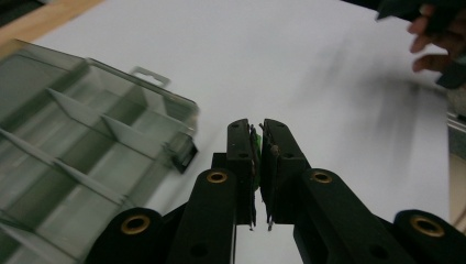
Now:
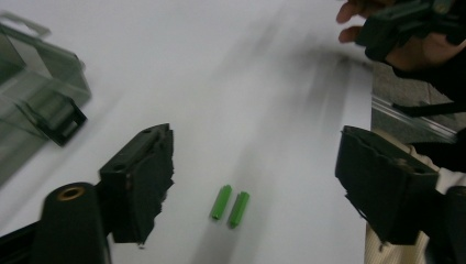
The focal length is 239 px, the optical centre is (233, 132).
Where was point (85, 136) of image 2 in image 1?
[196, 165]
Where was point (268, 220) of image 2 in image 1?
hidden
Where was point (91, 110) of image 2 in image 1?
[198, 142]
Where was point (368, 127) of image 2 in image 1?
[445, 155]
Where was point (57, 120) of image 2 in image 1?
[183, 154]
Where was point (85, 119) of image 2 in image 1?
[196, 151]
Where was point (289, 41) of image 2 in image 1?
[356, 68]
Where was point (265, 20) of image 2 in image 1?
[331, 49]
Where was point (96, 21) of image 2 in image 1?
[189, 61]
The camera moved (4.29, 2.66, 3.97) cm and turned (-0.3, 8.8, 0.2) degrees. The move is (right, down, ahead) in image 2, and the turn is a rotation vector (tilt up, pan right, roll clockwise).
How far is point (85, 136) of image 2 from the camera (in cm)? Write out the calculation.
Match in image 1: (196, 165)
Lens distortion: small
Without the rotation = (196, 165) rotated by (0.3, -8.8, -0.2) degrees = (157, 165)
Disparity in x = 157 - 85 = 72 px
Pixels from centre = 157 - 233 = -76 px
Depth = (focal length × move right - pixels from centre × move ahead) / disparity = (239 × 4.29 - (-76) × 3.97) / 72 = (1025.31 - (-301.72)) / 72 = 1327.03 / 72 = 18.4 cm
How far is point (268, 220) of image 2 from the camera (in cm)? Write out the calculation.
Match in image 1: hidden, so can't triangulate
Depth by eye ≈ 17.1 cm
